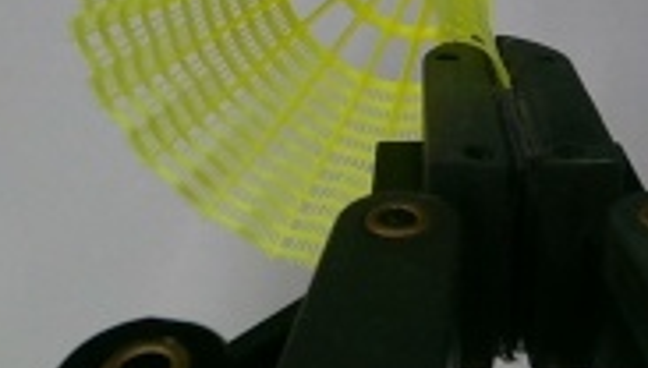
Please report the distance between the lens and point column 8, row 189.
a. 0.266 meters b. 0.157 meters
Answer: a.
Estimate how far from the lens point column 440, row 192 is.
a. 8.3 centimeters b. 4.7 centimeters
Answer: a.
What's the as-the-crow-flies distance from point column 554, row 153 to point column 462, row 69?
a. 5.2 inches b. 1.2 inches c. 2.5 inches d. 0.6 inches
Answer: b.
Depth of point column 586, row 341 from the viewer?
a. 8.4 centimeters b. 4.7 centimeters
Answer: a.
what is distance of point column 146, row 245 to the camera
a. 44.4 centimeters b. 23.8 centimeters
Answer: b.
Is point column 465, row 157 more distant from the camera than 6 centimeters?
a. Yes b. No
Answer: a.
